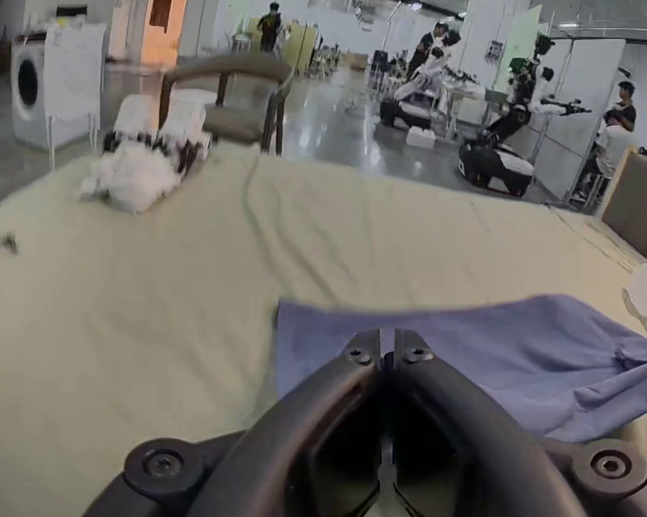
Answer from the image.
Find the difference in distance from the camera, pixel column 627, row 117 versus pixel column 481, row 349. In meters, please.

Approximately 1.81 meters

Could you estimate how far pixel column 432, row 170 is from the camera, in meters?

Approximately 2.73 meters

Depth to pixel column 527, row 239, please. In meters, please.

Approximately 0.81 meters

How much deeper does pixel column 142, row 49 sit in the image than pixel column 470, row 271, in meters?

Approximately 4.83 meters

Quick one: depth of pixel column 208, row 20, in meters?

Approximately 5.23 meters

